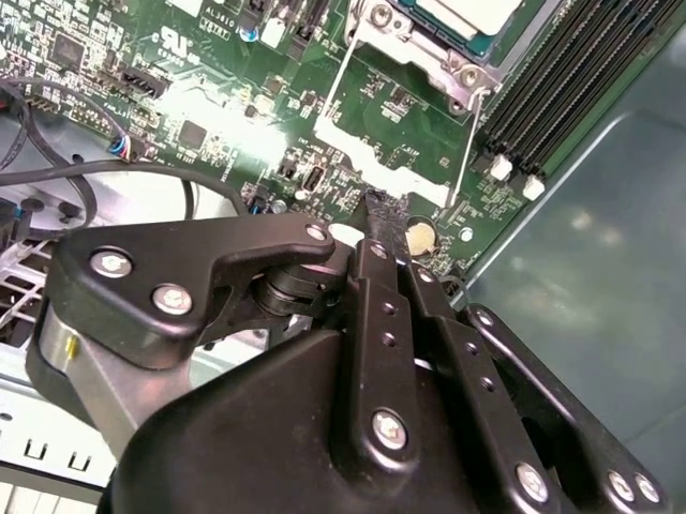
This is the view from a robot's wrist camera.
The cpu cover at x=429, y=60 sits 18 cm from the camera.
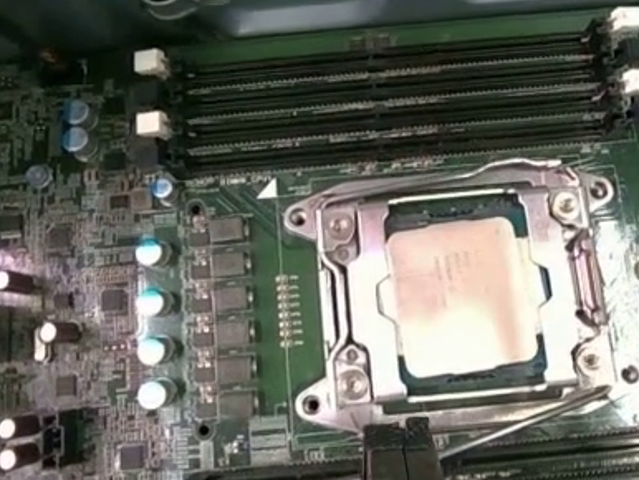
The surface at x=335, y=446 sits 19 cm from the camera.
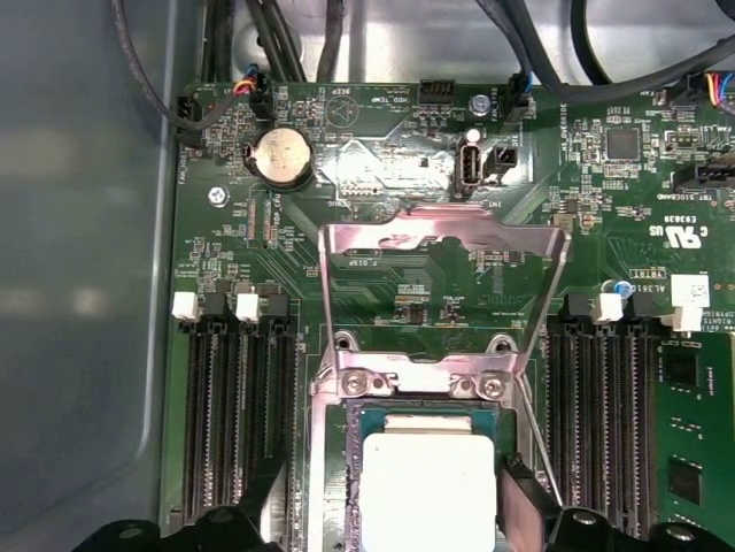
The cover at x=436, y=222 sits 11 cm from the camera.
